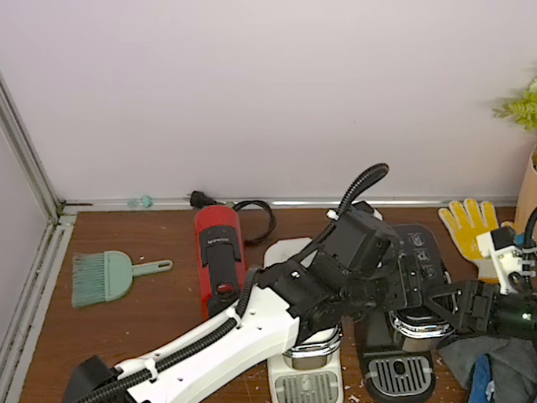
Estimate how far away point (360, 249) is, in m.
0.62
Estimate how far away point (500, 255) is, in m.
0.76
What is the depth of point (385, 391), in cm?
92.9
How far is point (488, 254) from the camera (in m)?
0.76
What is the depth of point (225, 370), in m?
0.52
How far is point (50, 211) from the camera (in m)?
1.25
